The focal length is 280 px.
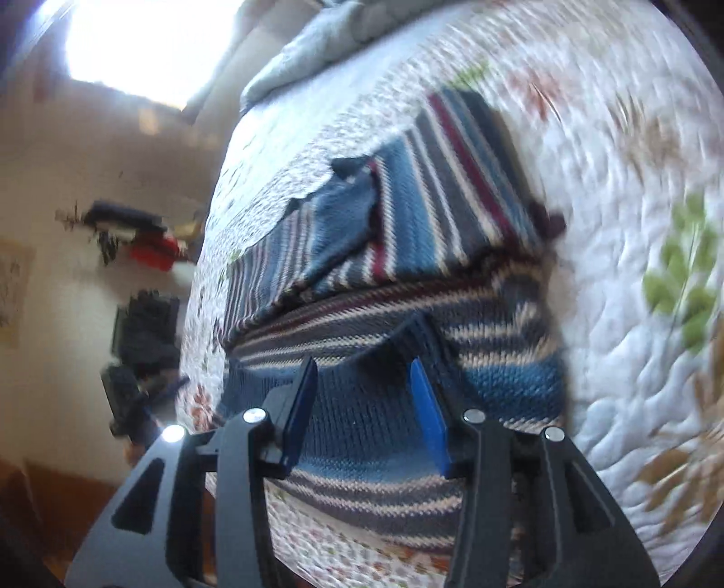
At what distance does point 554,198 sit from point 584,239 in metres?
0.035

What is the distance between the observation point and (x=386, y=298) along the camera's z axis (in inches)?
8.57

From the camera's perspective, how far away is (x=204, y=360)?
617mm

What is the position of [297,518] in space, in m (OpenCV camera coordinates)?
(-0.078, 0.260, 0.246)

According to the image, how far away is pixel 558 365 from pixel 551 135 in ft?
0.530

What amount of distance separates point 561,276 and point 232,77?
219.2 centimetres

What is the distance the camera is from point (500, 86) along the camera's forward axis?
179mm

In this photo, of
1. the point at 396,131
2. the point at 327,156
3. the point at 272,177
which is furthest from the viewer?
the point at 272,177

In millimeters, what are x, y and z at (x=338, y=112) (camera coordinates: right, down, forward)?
(-47, -351, 443)

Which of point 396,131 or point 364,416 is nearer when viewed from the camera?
point 364,416

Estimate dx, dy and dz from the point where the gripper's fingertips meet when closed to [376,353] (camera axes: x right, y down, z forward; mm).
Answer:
(8, 4, 73)

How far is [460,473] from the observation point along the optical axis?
0.212 ft

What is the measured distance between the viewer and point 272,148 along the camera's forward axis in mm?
721

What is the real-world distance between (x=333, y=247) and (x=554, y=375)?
22.4 cm

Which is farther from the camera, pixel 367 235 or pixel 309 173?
pixel 309 173

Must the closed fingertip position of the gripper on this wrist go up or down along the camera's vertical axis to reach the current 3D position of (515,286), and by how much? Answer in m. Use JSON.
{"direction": "up", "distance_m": 0.043}

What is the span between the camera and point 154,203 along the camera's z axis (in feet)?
6.820

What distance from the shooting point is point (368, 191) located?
268 millimetres

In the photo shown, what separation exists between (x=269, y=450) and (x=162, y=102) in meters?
2.587

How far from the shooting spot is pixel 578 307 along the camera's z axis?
4.66 inches

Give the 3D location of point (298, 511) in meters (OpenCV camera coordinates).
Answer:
(-0.075, 0.246, 0.246)

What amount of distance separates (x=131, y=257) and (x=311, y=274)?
8.342 ft

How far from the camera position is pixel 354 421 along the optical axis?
21.3 cm

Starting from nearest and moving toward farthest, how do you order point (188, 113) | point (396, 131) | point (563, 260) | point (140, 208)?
point (563, 260) → point (396, 131) → point (188, 113) → point (140, 208)

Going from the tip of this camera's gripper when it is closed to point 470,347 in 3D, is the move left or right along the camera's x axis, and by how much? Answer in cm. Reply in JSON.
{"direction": "right", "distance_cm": 6.4}

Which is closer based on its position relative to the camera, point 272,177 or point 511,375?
point 511,375

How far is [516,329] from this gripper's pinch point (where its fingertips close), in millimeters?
88
